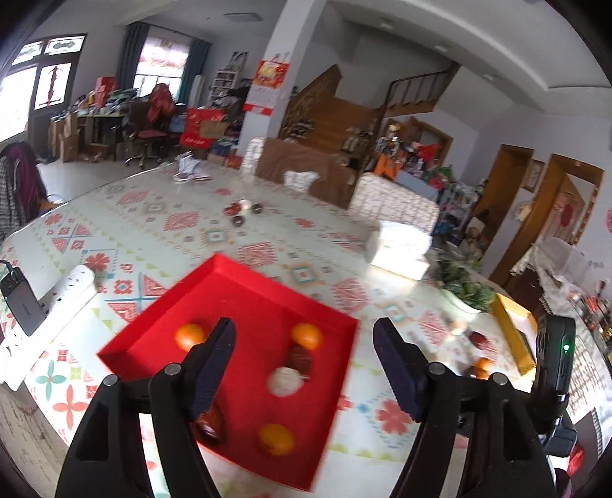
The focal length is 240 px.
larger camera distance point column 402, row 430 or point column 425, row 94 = point column 425, row 94
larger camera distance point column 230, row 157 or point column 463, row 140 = point column 463, row 140
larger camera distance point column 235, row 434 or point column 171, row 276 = point column 171, row 276
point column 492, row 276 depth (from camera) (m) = 2.36
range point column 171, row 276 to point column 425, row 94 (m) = 5.39
